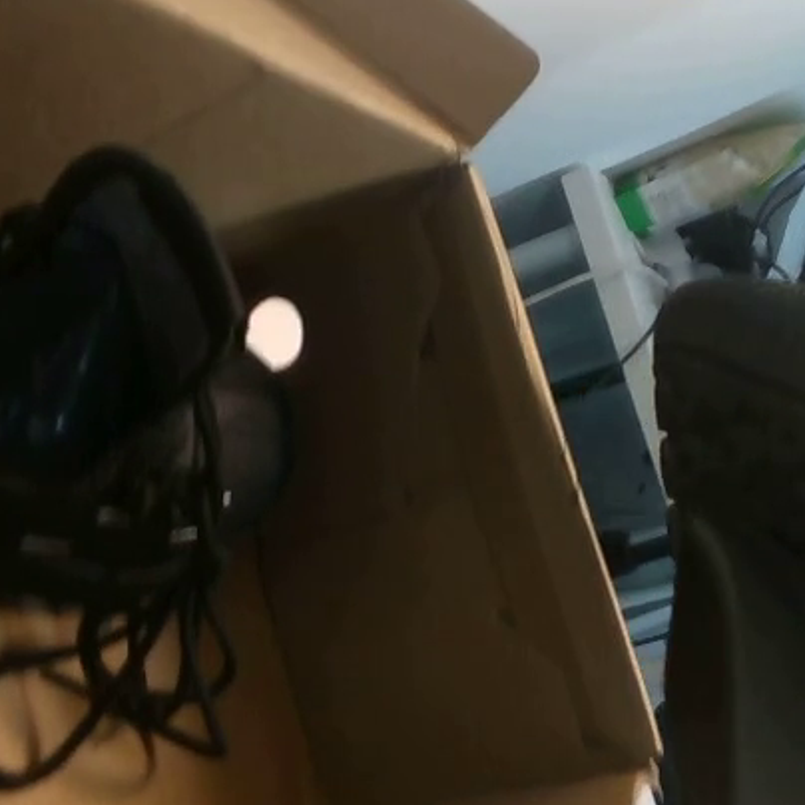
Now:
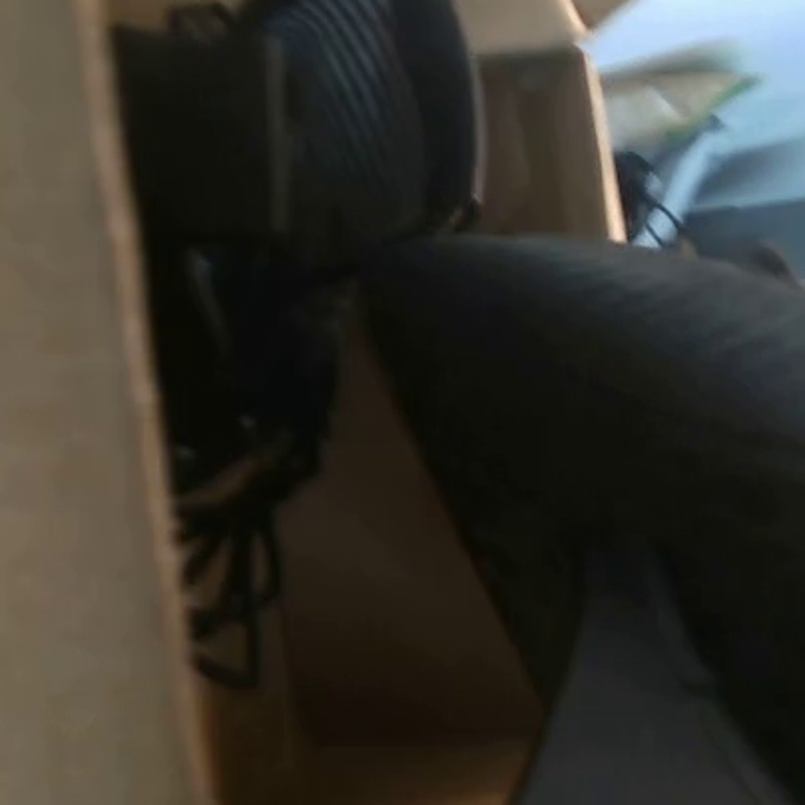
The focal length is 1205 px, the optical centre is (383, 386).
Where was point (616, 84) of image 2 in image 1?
[685, 154]
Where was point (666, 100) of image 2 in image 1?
[743, 159]
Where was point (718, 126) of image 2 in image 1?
out of view
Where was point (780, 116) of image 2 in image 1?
out of view
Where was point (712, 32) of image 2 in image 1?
[771, 89]
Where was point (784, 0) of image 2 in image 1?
out of view
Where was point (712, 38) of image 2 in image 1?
[774, 94]
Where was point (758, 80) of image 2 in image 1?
out of view
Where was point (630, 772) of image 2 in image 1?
on the gripper
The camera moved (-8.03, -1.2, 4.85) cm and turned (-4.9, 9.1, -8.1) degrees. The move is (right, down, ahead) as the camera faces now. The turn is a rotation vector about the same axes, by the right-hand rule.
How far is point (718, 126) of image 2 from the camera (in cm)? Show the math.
Same point in image 1: out of view, so can't triangulate
Depth ~ 157.0 cm
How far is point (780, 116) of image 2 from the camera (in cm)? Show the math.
Same point in image 1: out of view, so can't triangulate
Depth ~ 155.1 cm
